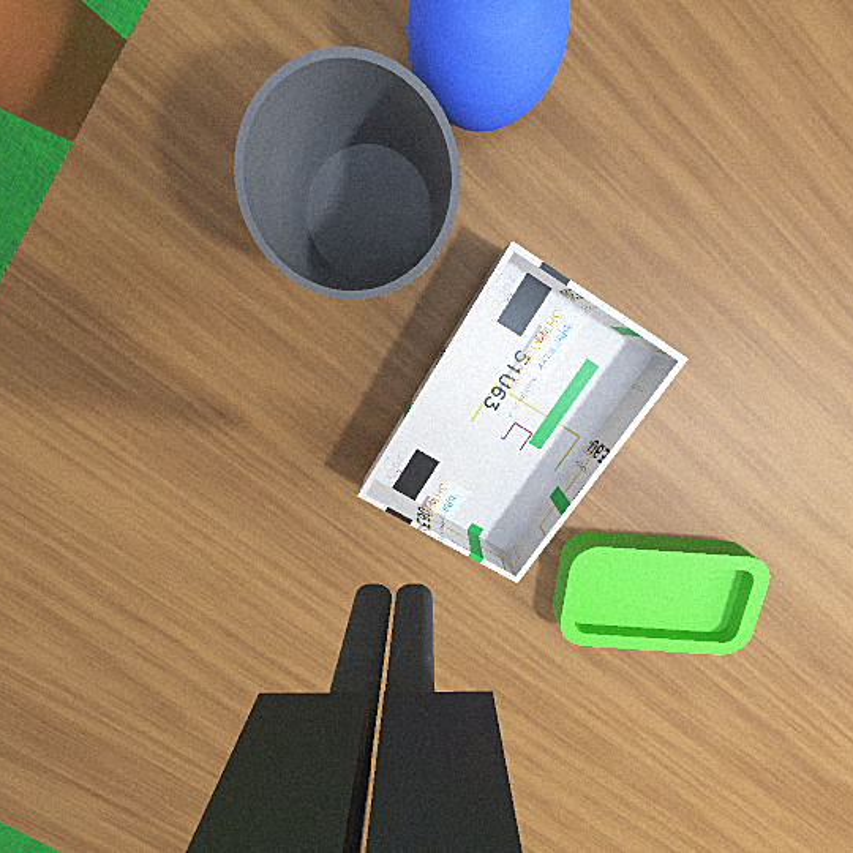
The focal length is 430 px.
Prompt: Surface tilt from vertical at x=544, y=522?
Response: 1 deg

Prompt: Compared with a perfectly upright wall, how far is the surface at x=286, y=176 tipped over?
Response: 9 deg

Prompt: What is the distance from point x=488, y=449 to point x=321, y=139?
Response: 0.154 m

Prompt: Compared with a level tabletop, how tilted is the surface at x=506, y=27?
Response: 23 deg

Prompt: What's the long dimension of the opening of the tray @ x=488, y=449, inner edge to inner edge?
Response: 0.126 m

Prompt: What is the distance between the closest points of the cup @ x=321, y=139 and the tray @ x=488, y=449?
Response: 0.024 m

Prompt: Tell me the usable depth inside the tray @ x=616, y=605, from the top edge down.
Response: 0.008 m

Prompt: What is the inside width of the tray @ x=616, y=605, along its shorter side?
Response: 0.046 m

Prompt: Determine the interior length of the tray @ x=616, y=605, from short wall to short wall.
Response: 0.089 m

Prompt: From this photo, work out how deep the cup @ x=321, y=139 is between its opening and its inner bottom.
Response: 0.050 m

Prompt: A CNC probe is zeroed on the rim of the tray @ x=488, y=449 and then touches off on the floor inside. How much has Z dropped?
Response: 0.022 m

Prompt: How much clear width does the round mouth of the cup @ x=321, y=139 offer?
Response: 0.068 m

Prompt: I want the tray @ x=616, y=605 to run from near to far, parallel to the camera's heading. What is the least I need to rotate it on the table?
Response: 88 deg

